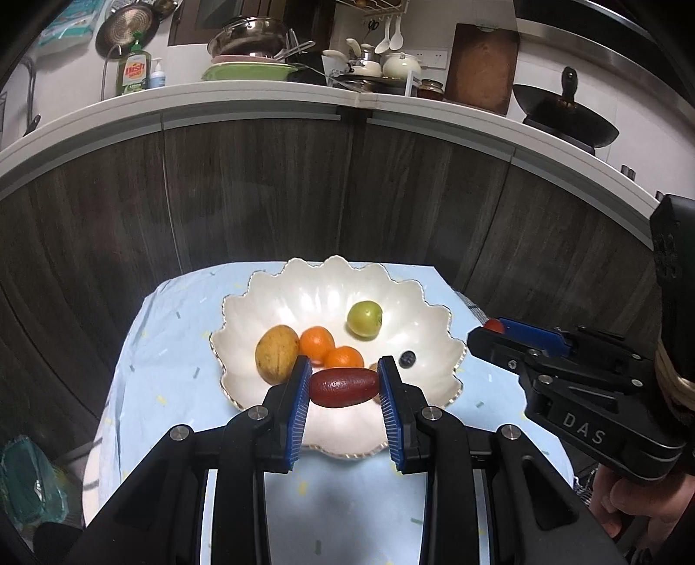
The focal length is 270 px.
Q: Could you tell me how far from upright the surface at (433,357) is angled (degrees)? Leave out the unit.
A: 36
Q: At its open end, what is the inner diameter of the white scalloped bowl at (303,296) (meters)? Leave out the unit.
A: 0.267
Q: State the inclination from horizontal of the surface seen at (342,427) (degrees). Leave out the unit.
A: 12
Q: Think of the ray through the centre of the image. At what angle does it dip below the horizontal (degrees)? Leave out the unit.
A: 36
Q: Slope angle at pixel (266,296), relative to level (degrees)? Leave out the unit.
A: 54
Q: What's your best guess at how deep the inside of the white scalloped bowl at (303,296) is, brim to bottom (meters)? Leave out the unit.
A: 0.060
